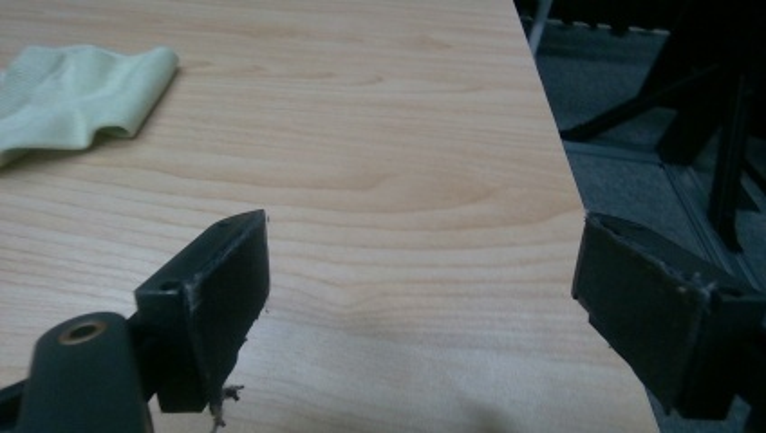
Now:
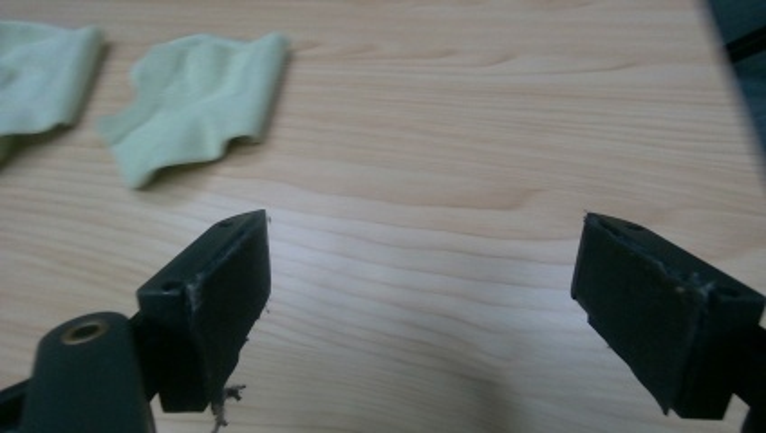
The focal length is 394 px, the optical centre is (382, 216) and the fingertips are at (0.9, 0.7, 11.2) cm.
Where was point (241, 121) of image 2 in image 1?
[115, 114]
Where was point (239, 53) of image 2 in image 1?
[124, 62]
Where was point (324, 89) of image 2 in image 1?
[207, 97]
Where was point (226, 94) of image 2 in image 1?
[104, 95]
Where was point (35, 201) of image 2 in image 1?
out of view
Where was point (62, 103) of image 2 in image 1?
out of view
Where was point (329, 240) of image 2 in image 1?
[193, 216]
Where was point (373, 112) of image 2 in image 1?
[251, 116]
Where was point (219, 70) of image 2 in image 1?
[100, 75]
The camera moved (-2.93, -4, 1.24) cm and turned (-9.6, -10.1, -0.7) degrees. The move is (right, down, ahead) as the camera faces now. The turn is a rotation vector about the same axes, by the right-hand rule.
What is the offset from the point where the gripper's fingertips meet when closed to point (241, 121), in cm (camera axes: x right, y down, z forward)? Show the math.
Same point in image 1: (115, 114)
Lens distortion: small
Without the rotation = (115, 114) rotated by (9.6, 10.1, 0.7) degrees = (196, 51)
Shift in y = 51 − 121 = -70 px
Pixels from centre = 51 − 216 = -165 px
Depth = (focal length × move down − pixels from centre × move ahead) / shift = (394 × (-4) − (-165) × 1.24) / (-70) = (-1576 − (-204.6)) / (-70) = -1371.4 / (-70) = 19.6 cm
Right of the camera = (x − centre x) × depth / focal length = (241 − 382) × 19.6 / 394 = -7.0 cm
Down from the camera = (y − centre y) × depth / focal length = (121 − 216) × 19.6 / 394 = -4.7 cm
Offset = (right, down, depth) − fingertips = (-7.0, -4.7, 19.6) − (0.9, 0.7, 11.2) = (-7.9, -5.4, 8.4) cm
Between the fingers? no
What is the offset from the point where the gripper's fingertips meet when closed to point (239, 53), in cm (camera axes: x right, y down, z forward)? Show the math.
Same point in image 1: (124, 62)
Lens distortion: small
Without the rotation = (124, 62) rotated by (9.6, 10.1, 0.7) degrees = (200, -4)
Shift in y = -4 − 53 = -57 px
Pixels from centre = -4 − 216 = -220 px
Depth = (focal length × move down − pixels from centre × move ahead) / shift = (394 × (-4) − (-220) × 1.24) / (-57) = (-1576 − (-272.8)) / (-57) = -1303.2 / (-57) = 22.9 cm
Right of the camera = (x − centre x) × depth / focal length = (239 − 382) × 22.9 / 394 = -8.3 cm
Down from the camera = (y − centre y) × depth / focal length = (53 − 216) × 22.9 / 394 = -9.5 cm
Offset = (right, down, depth) − fingertips = (-8.3, -9.5, 22.9) − (0.9, 0.7, 11.2) = (-9.2, -10.2, 11.7) cm
Between the fingers? no
